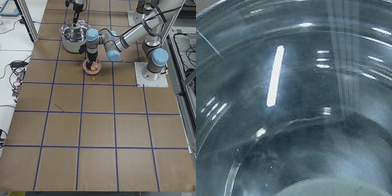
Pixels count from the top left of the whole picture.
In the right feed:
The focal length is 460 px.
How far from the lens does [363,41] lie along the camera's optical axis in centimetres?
25.1

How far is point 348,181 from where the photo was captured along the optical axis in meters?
0.171

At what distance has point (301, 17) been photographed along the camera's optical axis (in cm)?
24.3

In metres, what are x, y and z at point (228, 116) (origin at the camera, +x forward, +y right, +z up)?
(0.267, -0.038, -0.011)

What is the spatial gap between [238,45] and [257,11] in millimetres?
22

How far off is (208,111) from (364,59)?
3.65 inches

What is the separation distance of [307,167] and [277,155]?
20mm

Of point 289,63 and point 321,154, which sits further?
point 321,154

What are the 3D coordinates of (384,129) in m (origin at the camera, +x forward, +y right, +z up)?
(0.277, 0.054, -0.019)

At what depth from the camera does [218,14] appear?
0.233 m

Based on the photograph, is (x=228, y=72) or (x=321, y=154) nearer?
(x=228, y=72)

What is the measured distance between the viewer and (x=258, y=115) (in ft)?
0.890

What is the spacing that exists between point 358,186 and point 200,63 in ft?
0.388

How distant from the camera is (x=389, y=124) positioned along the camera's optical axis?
0.274 metres

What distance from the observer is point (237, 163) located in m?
0.274

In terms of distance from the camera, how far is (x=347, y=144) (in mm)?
283
